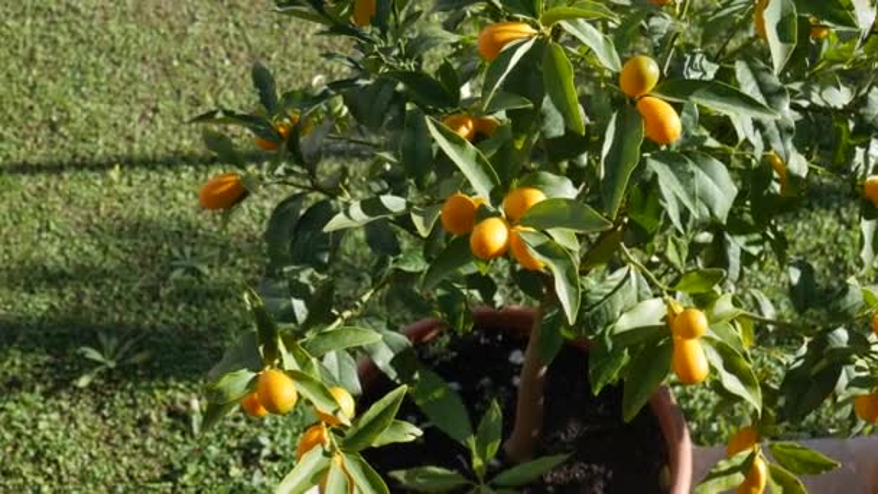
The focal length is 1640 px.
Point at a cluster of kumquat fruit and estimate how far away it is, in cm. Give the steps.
Position in the image: (494, 227)
Edge pixels: (441, 213), (543, 263)
Apparent size = sqrt((543 - 441)^2 + (263 - 213)^2) = 114 px
True size ≈ 7.9 cm
Depth = focal length * true size / apparent size = 1640 * 7.9 / 114 = 113.6 cm
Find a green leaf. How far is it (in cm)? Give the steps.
Position in the image: (714, 97)
Edge pixels: (657, 85), (776, 111)
Apparent size = sqrt((776 - 657)^2 + (111 - 85)^2) = 122 px
True size ≈ 8.5 cm
Depth = focal length * true size / apparent size = 1640 * 8.5 / 122 = 114.3 cm
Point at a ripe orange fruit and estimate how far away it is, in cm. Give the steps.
Position in the image: (501, 36)
Edge pixels: (478, 48), (529, 25)
Apparent size = sqrt((529 - 478)^2 + (48 - 25)^2) = 56 px
True size ≈ 3.8 cm
Depth = focal length * true size / apparent size = 1640 * 3.8 / 56 = 111.3 cm
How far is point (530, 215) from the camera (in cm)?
112.7
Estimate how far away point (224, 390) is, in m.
1.148
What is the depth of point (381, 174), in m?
1.476
